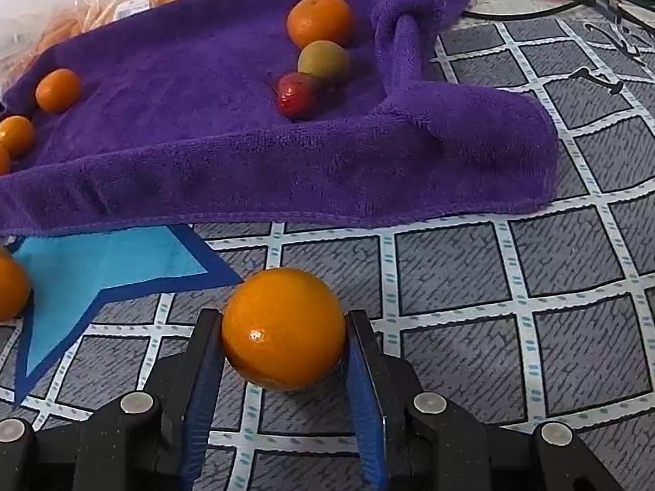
<question>Seen from the wrist camera, is moving the grey checked cover located at (640,312) toward the smooth orange located at (322,17) a move to the right or to the left?</question>
<answer>left</answer>
<question>The grey checked cover located at (640,312) doesn't move. Which way, right or left, does the larger orange located at (284,334) need to travel in the image to reach it?</question>
<answer>right</answer>
<question>Quick one: the larger orange located at (284,334) narrower than 5 centimetres?</question>
<answer>yep</answer>
<question>If the robot picked up the smooth orange located at (322,17), which way would it have to carry it in the image to reach the grey checked cover located at (640,312), down or up?</question>
<answer>down</answer>
<question>When the smooth orange located at (322,17) is moved to the larger orange located at (284,334), is the motion up or down in the image?</question>
<answer>down</answer>
<question>Against the grey checked cover located at (640,312) as a reference, what is the depth of the smooth orange located at (322,17) relative to the camera? Answer farther or closer.</question>
<answer>farther</answer>
<question>If the larger orange located at (284,334) were pushed to the smooth orange located at (322,17), would it move closer to the viewer or farther from the viewer?</question>
<answer>farther</answer>
